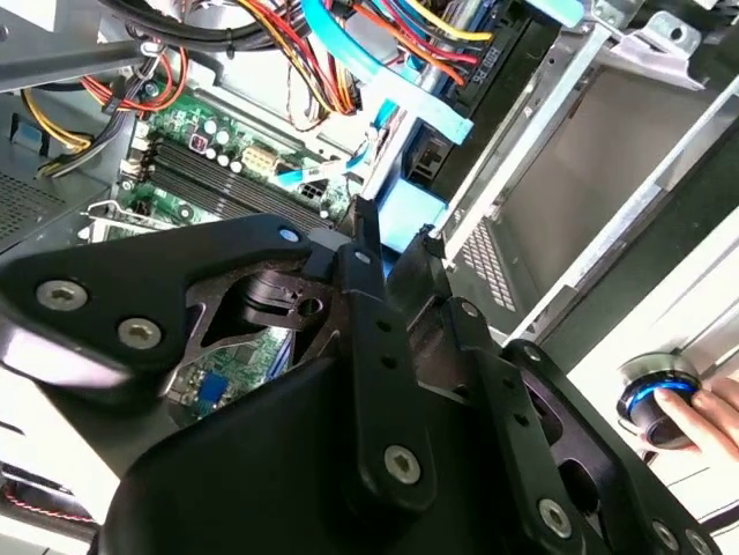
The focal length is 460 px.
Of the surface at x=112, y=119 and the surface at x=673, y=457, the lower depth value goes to the surface at x=112, y=119.
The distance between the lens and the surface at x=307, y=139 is 307mm.
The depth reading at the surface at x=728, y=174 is 139mm.
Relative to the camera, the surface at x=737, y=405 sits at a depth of 331mm.
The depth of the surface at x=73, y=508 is 279mm.
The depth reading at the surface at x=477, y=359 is 97mm.
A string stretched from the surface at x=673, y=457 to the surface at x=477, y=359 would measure 510mm.
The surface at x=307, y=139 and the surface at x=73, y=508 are 276mm apart.
